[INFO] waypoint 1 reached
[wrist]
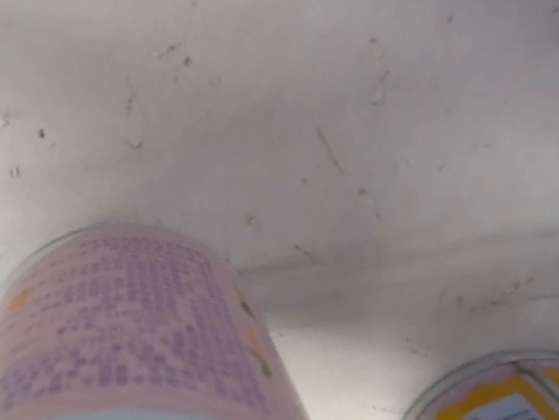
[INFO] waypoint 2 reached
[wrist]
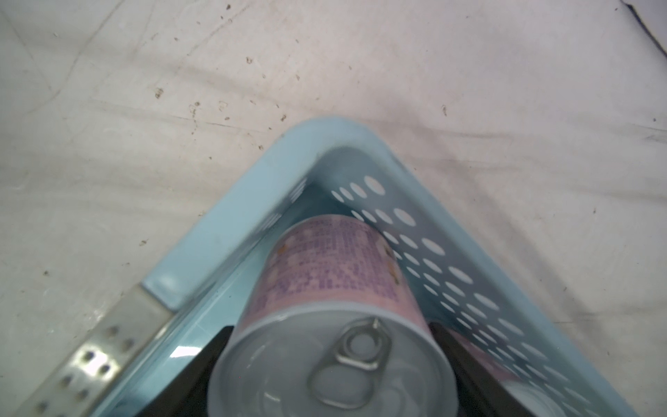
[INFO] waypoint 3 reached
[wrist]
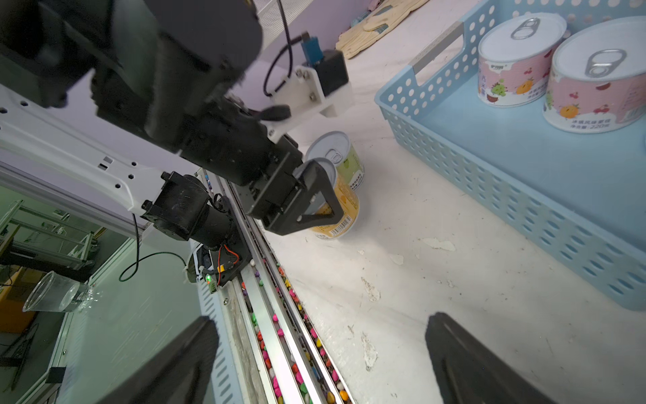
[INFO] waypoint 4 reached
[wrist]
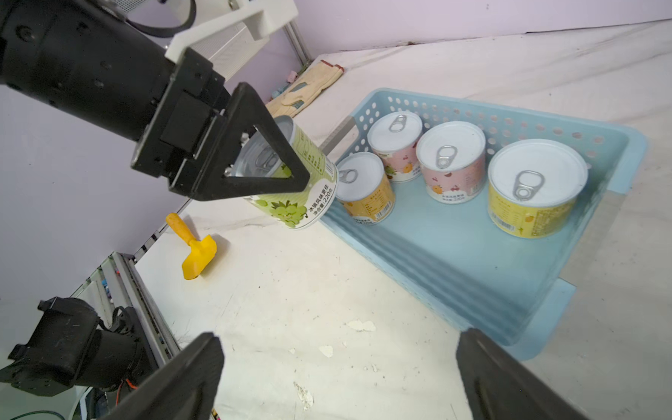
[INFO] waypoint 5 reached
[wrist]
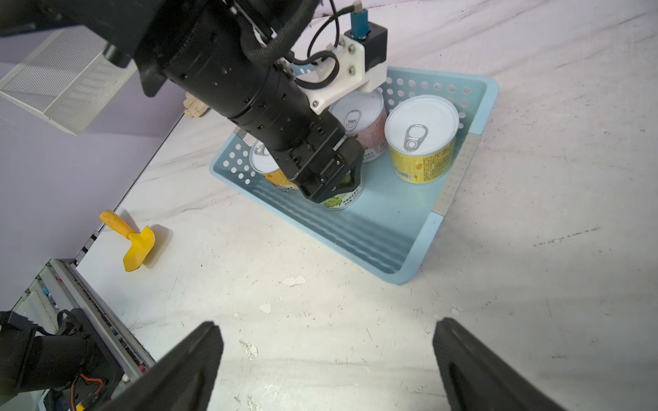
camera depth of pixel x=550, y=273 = 21.1 centimeters.
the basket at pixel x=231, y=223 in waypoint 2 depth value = 5.8 centimeters.
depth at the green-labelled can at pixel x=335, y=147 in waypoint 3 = 32.8 centimeters.
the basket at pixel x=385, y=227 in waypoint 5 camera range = 28.3 centimeters.
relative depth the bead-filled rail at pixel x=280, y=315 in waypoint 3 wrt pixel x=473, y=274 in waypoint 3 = 8.3 centimeters.
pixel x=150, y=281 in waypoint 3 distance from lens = 50.0 centimeters.
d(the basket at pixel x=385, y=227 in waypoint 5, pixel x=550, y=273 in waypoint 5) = 15.5 centimeters.
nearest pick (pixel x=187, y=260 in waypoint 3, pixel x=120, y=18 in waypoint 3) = Pixel x=120, y=18 in waypoint 3.
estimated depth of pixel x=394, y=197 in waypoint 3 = 31.0 centimeters.
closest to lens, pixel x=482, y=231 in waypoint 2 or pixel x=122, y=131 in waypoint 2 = Pixel x=122, y=131 in waypoint 2.
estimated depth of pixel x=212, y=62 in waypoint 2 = 13.5 centimeters.
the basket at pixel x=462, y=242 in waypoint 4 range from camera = 29.6 centimeters.
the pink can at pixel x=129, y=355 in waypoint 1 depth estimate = 7.1 centimeters.
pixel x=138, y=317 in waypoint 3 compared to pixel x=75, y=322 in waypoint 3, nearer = Pixel x=138, y=317 in waypoint 3.
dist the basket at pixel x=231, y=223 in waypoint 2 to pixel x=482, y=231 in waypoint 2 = 17.4 centimeters.
